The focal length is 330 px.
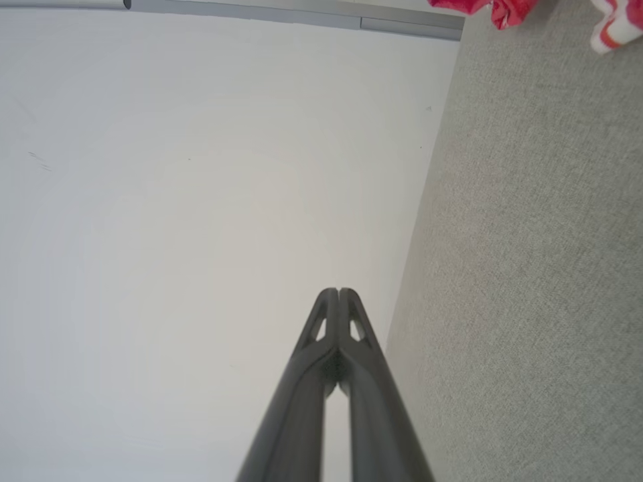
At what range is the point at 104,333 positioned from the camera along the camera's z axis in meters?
0.63

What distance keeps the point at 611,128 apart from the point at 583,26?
6.1cm

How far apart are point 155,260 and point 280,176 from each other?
267 mm

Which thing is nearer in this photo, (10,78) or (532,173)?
(532,173)

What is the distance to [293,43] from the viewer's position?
490 millimetres

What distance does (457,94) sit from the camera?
307 millimetres

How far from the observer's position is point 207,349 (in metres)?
0.66

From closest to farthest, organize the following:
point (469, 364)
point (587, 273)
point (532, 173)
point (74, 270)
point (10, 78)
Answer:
point (587, 273) < point (532, 173) < point (469, 364) < point (10, 78) < point (74, 270)

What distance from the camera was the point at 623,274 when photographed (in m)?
0.13

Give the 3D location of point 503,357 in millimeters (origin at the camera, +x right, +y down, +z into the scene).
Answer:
(116, 75, 203)

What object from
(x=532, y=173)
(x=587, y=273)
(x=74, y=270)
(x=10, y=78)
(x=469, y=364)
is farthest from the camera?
(x=74, y=270)

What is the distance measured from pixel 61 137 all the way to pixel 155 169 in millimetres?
137

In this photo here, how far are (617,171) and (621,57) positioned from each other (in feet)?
0.17

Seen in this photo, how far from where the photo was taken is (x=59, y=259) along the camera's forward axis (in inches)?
22.41

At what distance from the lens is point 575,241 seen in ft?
0.50

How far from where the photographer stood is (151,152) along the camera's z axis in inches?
20.60

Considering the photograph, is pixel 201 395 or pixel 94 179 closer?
pixel 94 179

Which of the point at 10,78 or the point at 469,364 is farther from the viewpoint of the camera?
the point at 10,78

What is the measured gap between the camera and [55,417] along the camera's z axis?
692 millimetres

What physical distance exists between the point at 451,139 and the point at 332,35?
0.980ft

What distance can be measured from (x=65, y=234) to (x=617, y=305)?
695 millimetres

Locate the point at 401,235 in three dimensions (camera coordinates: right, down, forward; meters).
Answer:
(0.149, -0.009, 0.605)

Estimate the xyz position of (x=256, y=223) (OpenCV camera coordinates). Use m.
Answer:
(-0.111, -0.030, 0.577)
